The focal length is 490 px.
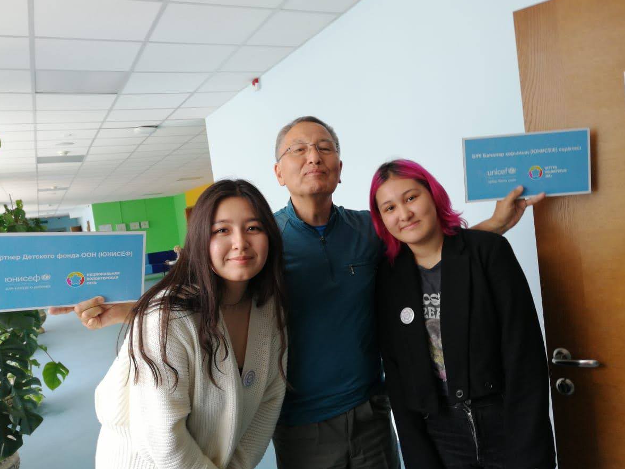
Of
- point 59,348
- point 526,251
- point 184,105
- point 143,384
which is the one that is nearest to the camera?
point 143,384

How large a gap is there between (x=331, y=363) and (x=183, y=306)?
517 mm

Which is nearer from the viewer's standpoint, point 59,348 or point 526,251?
point 526,251

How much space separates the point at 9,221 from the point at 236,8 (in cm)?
211

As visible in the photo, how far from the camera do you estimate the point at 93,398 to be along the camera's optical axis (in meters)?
4.68

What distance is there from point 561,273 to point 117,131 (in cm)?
548

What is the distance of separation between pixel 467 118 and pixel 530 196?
1.07 m

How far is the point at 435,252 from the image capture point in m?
1.47

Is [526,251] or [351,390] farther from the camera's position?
[526,251]

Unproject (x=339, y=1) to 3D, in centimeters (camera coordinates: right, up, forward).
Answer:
(17, 146, 308)

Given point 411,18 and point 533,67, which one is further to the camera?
point 411,18

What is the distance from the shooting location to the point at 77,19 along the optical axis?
115 inches

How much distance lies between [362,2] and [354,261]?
216 cm

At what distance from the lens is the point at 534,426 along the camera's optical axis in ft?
4.18

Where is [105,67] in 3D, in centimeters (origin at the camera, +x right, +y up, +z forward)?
(-158, 128, 376)

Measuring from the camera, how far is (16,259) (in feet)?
4.54

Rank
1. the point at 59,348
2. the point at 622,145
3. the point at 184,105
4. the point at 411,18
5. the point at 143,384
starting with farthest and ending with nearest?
the point at 59,348 → the point at 184,105 → the point at 411,18 → the point at 622,145 → the point at 143,384

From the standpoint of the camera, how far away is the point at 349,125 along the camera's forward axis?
11.1ft

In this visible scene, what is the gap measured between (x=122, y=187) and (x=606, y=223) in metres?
11.7

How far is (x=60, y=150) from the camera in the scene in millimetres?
6636

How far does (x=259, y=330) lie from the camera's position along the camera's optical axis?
1.37m

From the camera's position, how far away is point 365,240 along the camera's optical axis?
1.65 meters

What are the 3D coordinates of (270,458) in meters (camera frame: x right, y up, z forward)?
(-0.28, -1.49, 3.27)
